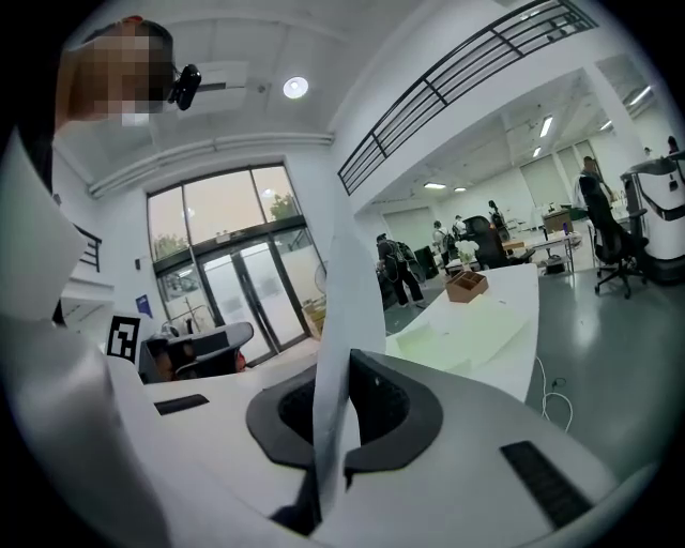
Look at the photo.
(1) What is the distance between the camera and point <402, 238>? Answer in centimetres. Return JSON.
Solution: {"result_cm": 509.3}
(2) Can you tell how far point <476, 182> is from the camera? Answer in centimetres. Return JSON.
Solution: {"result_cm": 453.9}
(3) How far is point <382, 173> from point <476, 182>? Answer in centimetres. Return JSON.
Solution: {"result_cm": 443.6}
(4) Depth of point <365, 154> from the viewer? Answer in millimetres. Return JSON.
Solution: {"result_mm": 3259}
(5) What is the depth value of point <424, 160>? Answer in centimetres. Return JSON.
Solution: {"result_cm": 227.7}
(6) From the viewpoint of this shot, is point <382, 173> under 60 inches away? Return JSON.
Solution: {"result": false}
